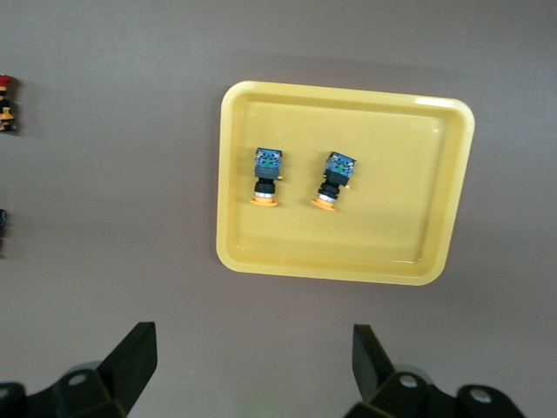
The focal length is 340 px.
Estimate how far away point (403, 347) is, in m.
0.552
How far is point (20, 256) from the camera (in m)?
0.525
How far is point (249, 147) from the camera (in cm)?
47.6
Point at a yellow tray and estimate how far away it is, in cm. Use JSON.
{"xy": [387, 232], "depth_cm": 50.5}
